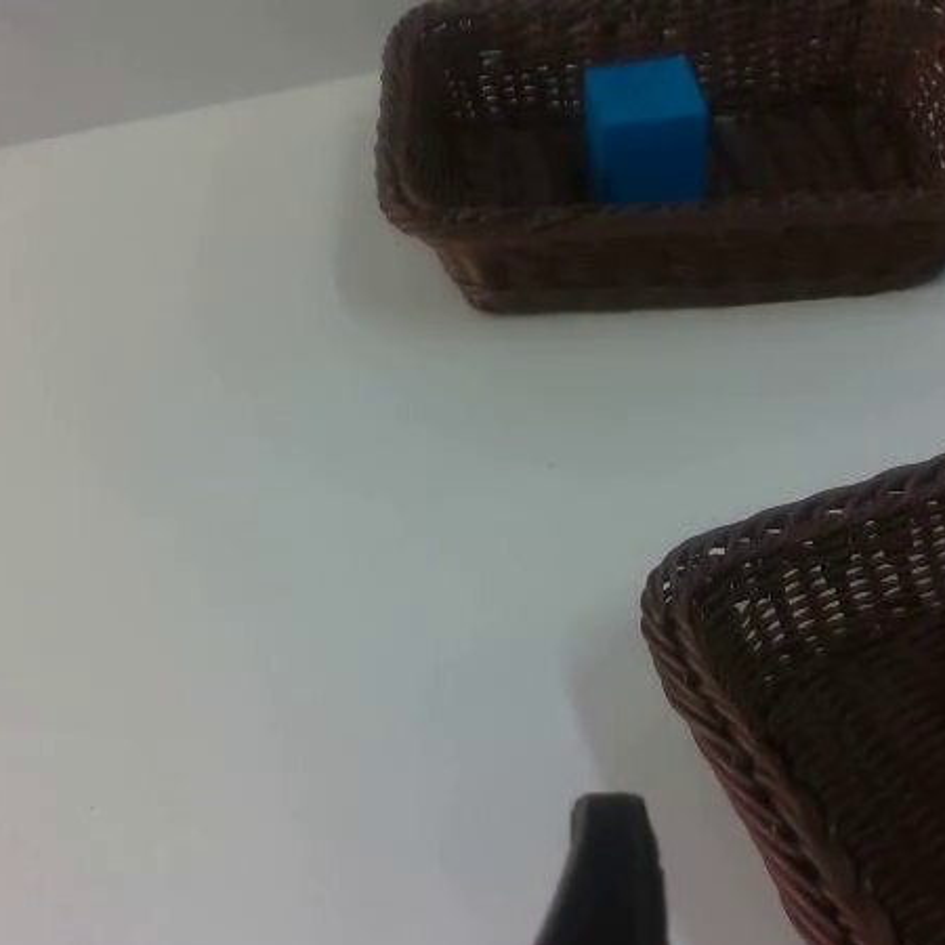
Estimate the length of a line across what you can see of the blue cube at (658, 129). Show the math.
Physical span: about 5.4 cm
Edges: (589, 134), (708, 127)
Span in pixels = sqrt((708 - 589)^2 + (134 - 127)^2) = 119 px
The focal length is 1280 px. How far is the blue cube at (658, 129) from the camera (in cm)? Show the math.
Depth = focal length * physical span / span in pixels = 1280 * 5.4 / 119 = 58.1 cm
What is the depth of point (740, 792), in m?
0.377
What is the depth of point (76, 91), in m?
0.712
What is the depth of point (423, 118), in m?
0.624
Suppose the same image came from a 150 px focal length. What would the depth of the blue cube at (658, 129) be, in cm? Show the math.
Depth = focal length * physical span / span in pixels = 150 * 5.4 / 119 = 6.8 cm
